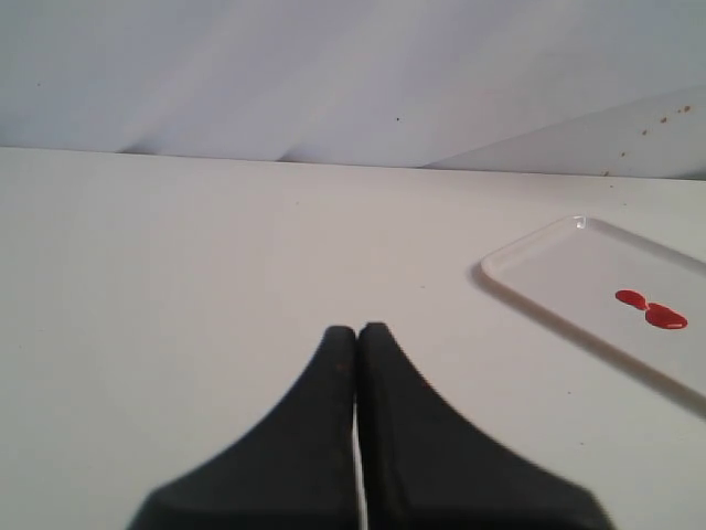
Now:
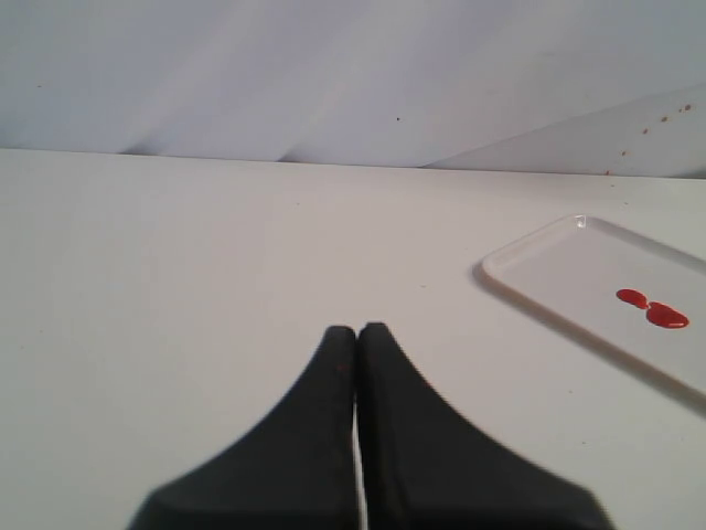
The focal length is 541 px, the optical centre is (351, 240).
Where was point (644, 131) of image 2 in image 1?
[643, 132]
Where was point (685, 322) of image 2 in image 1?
[684, 323]
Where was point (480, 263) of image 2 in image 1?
[479, 264]
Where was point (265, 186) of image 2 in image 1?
[264, 185]
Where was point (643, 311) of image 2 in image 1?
[642, 312]
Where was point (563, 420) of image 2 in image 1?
[562, 420]
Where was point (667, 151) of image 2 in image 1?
[666, 152]
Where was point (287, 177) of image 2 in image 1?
[286, 176]
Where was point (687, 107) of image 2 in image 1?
[686, 108]
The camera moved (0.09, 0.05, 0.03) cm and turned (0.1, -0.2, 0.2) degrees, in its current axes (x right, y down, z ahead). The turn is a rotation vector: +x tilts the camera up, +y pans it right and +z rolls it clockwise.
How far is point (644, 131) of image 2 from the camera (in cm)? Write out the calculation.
Same point in image 1: (643, 132)
Lens distortion: small
Corrected for the turn = (643, 132) rotated by (-0.1, 0.2, -0.2) degrees = (645, 132)
Disparity in x = 645 - 644 = 1 px, too small to triangulate
Estimated depth ~ 66.6 cm
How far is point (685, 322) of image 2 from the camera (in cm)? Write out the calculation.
Same point in image 1: (684, 323)
Lens distortion: small
Corrected for the turn = (684, 323) rotated by (-0.1, 0.2, -0.2) degrees = (687, 323)
Disparity in x = 687 - 685 = 2 px, too small to triangulate
Estimated depth ~ 43.9 cm
